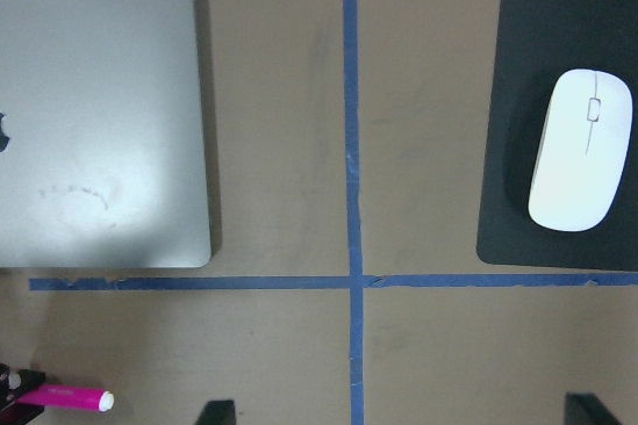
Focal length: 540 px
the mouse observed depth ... 364 mm
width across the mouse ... 60 mm
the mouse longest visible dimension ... 111 mm
